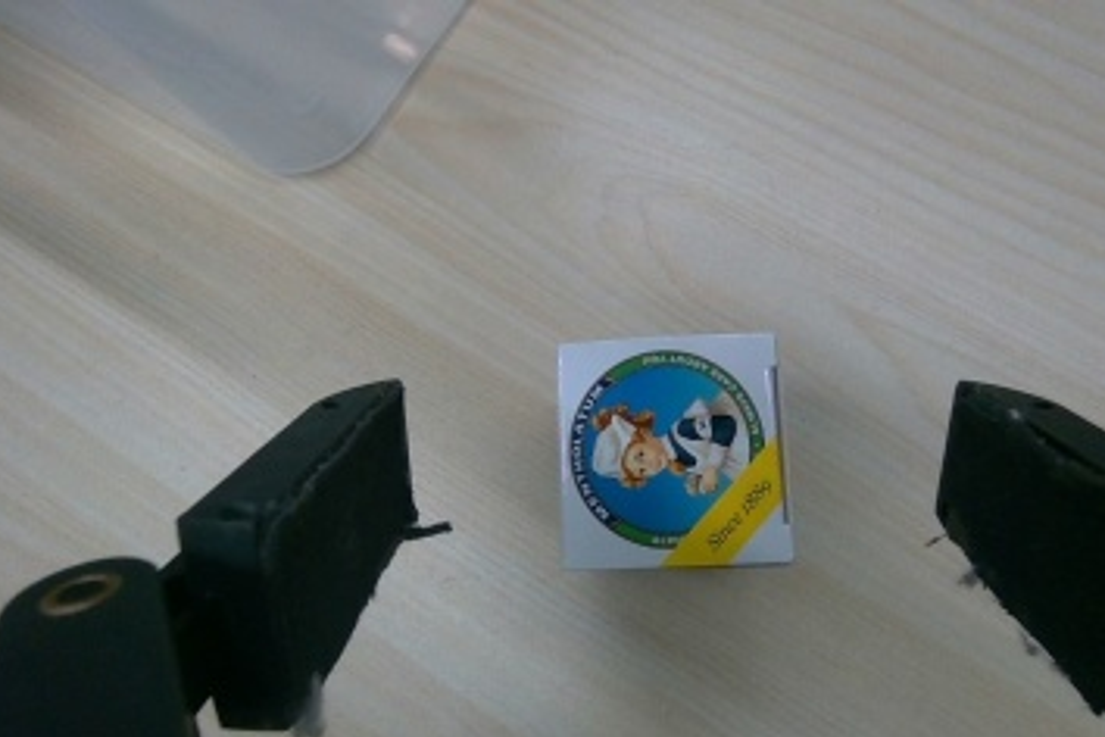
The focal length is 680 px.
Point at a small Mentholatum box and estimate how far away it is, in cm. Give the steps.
Location: (669, 448)
Edge pixels: (669, 340), (678, 567)
Span in the image = √((678 − 669)² + (567 − 340)²) = 227 px
True span ≈ 4.3 cm
Distance from the camera = focal length × true span ÷ span in the image = 680 × 4.3 ÷ 227 = 12.9 cm
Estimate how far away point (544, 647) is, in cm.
18.7
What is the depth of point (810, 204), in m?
0.21
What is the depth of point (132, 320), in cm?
21.2
